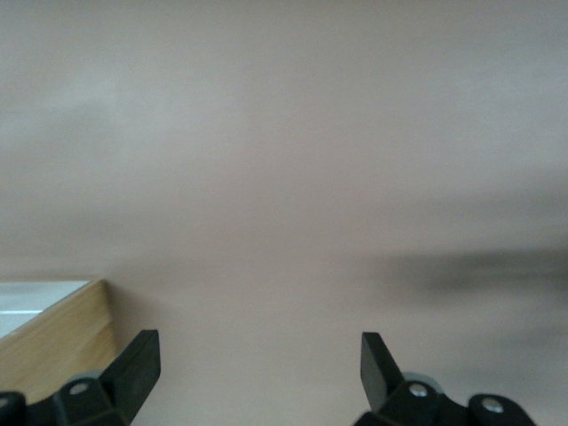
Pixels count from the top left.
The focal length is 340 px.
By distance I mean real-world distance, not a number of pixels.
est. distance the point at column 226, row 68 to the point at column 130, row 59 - 5.4 inches
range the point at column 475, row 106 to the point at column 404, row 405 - 17.9 inches
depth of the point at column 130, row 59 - 18.6 inches
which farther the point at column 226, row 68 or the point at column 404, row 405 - the point at column 226, row 68
